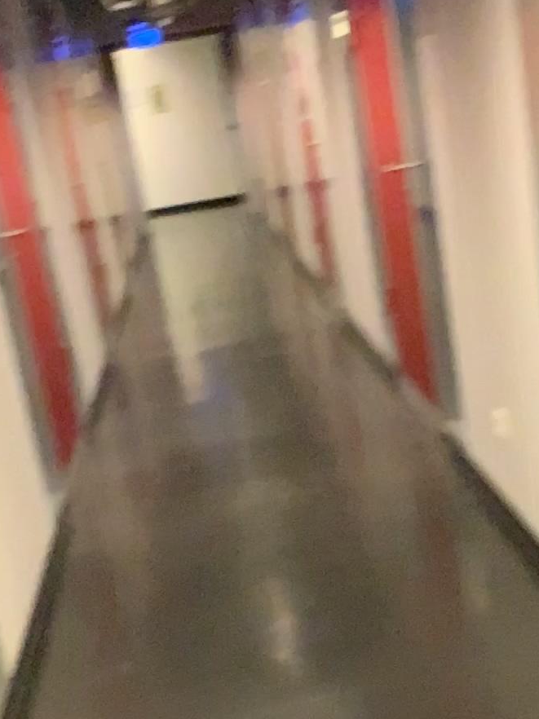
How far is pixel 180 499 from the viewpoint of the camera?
491 cm

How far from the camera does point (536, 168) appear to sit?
3152 millimetres

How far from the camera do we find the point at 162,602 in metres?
3.94

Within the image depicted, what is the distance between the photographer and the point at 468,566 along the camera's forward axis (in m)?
3.80

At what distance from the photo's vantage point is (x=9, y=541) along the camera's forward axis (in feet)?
13.6

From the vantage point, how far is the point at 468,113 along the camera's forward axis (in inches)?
139

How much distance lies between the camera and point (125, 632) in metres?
3.76

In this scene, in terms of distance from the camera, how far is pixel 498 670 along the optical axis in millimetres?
3109

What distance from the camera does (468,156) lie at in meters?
3.61
